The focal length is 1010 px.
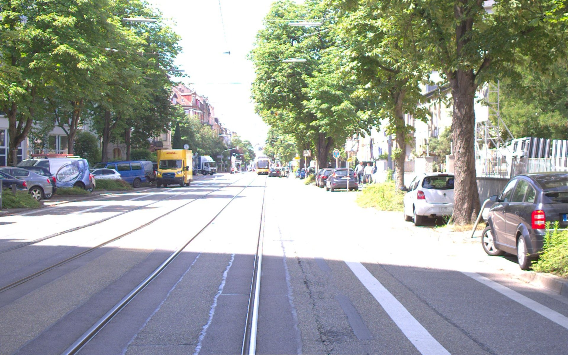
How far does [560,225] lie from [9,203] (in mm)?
24512

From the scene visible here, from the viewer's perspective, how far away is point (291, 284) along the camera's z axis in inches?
532

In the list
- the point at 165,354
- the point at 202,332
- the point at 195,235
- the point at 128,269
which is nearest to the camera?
the point at 165,354

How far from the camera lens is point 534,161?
132 ft

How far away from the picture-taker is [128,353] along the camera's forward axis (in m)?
8.41

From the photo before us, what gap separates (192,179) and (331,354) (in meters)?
66.3

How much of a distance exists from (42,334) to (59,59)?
35875 millimetres

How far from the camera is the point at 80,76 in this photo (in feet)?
152

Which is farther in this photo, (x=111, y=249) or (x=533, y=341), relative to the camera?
(x=111, y=249)

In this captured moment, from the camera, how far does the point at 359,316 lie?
10689mm

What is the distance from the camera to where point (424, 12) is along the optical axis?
78.7ft

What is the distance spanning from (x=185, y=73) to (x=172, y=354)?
229 ft

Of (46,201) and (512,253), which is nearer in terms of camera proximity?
(512,253)

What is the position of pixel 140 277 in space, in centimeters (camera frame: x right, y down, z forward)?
(-198, 143, 1420)

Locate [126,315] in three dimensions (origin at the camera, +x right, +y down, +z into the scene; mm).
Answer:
(-1650, 1491, 10768)

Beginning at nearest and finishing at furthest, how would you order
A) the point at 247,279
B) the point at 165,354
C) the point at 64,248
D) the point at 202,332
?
the point at 165,354
the point at 202,332
the point at 247,279
the point at 64,248

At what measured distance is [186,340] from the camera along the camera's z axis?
904 centimetres

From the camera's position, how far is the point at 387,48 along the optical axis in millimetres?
35817

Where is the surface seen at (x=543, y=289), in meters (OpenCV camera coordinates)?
(3.69, 1.62, 14.31)

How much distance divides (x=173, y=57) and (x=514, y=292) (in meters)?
60.8

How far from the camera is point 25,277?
14.1 meters

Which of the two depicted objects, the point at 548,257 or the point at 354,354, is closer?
the point at 354,354

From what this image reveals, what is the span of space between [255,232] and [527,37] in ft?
25.0
